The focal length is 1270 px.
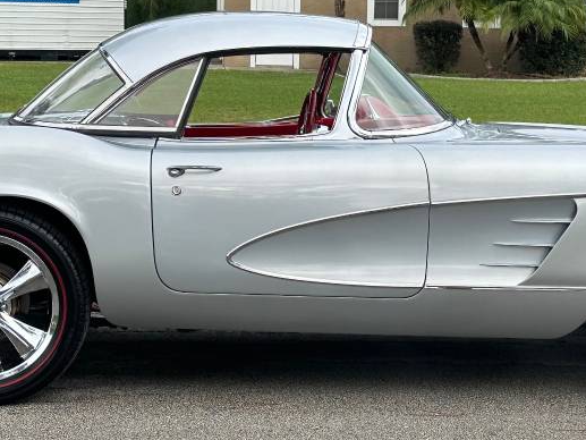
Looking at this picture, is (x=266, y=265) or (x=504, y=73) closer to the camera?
(x=266, y=265)

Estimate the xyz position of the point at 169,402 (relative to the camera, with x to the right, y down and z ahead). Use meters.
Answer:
(-0.46, 0.67, 4.77)

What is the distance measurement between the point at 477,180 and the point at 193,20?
1315 millimetres

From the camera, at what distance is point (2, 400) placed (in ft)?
15.3

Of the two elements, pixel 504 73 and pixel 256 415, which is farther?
pixel 504 73

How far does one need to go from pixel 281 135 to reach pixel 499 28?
21637 mm

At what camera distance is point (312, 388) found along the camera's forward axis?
4.97 meters

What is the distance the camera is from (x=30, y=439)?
431 centimetres

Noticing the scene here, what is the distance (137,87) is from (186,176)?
0.45m

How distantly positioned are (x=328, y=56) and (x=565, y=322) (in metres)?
1.36

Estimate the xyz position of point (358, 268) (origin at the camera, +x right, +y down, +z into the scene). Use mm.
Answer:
(238, 173, 4600)

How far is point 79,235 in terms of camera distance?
4615 mm

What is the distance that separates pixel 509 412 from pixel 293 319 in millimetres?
859

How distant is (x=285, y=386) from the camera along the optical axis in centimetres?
500

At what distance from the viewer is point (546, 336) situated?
15.7 ft

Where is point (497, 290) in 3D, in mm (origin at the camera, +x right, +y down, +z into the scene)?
(739, 256, 4611)

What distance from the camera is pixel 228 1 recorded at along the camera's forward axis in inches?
1050

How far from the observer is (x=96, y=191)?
4.55 meters

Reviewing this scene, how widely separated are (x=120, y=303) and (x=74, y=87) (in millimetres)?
909

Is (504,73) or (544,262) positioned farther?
(504,73)

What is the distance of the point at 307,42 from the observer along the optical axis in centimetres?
489
